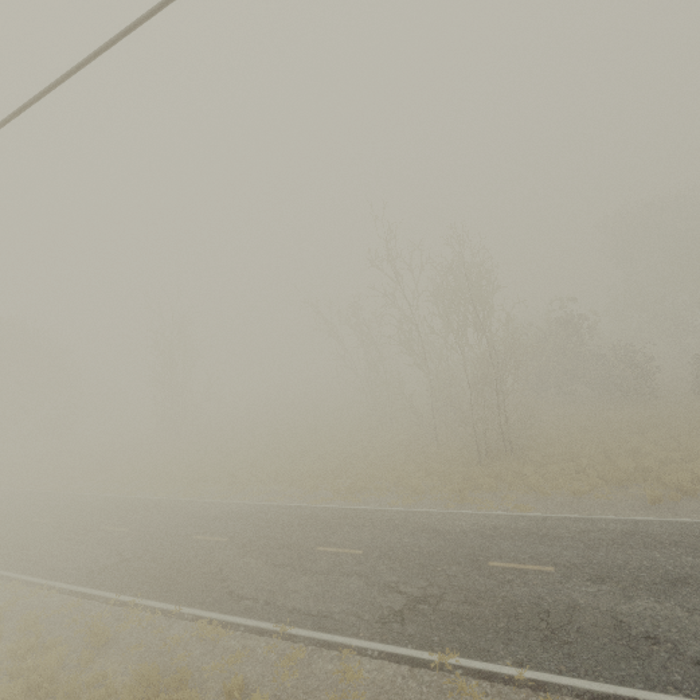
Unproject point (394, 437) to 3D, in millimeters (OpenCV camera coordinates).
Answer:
(3037, 5885, 29025)

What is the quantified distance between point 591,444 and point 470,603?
1459 cm

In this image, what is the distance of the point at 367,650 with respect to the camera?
10324 mm

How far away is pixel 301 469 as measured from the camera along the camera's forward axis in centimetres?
2586

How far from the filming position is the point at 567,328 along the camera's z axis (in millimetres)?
29467

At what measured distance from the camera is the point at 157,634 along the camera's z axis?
40.9 ft

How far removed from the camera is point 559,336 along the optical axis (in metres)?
31.0

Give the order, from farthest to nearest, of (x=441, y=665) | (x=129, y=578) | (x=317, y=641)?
(x=129, y=578)
(x=317, y=641)
(x=441, y=665)

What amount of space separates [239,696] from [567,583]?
831 centimetres

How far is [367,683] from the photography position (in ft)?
31.3

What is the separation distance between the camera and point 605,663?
877 cm

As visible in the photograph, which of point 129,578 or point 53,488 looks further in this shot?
point 53,488

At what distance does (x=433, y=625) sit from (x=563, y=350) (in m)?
24.7

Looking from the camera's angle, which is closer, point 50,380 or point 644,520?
point 644,520

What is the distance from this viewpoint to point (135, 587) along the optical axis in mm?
14858

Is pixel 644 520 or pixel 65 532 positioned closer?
pixel 644 520

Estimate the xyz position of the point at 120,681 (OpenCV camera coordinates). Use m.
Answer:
(-5.55, 8.05, 10.88)

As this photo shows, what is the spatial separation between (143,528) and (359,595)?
12.1 m

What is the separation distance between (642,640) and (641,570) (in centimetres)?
261

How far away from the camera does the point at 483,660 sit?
9.40m

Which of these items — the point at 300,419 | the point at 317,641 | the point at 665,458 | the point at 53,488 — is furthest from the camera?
the point at 300,419

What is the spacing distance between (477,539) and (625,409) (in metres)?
18.8
